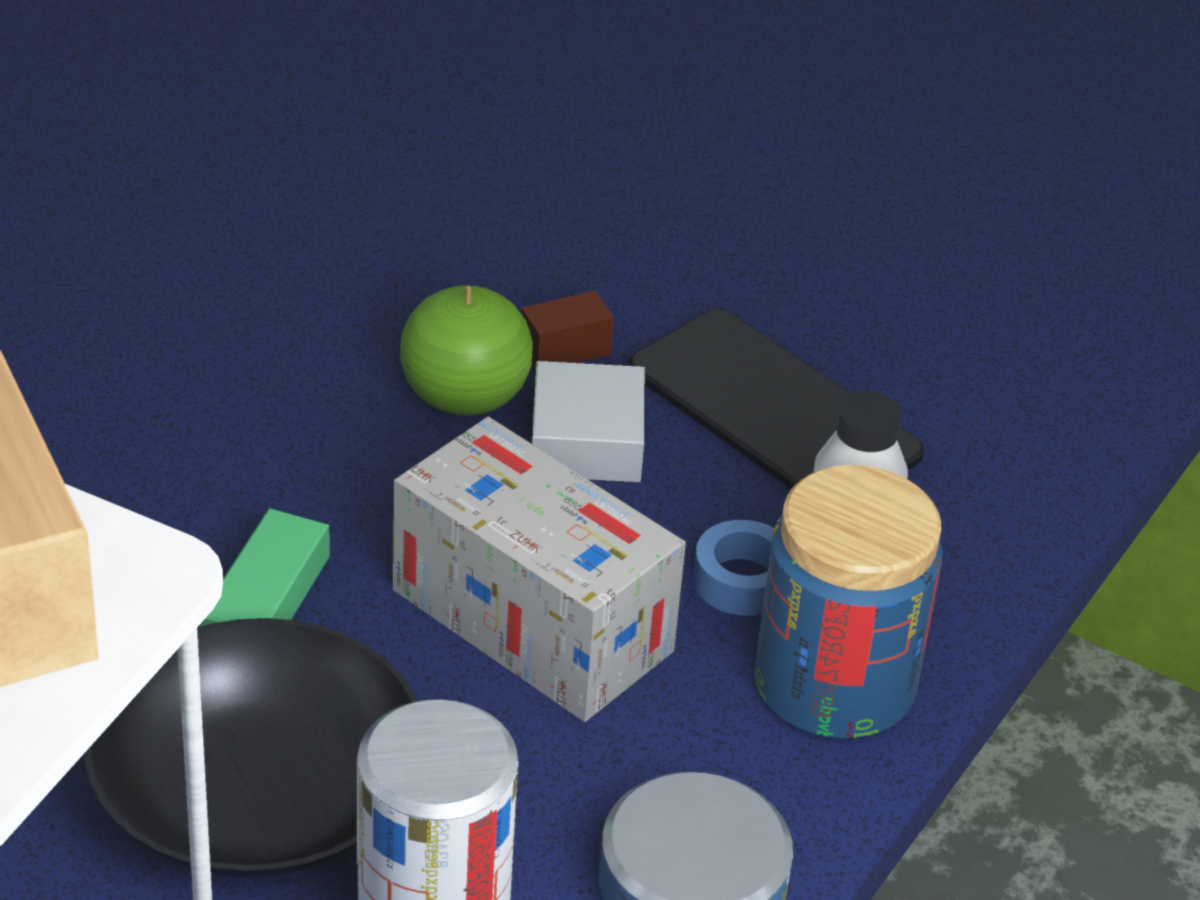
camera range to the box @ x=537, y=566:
1.3 meters
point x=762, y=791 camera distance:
1.3 meters
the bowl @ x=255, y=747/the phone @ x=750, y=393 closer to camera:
the bowl
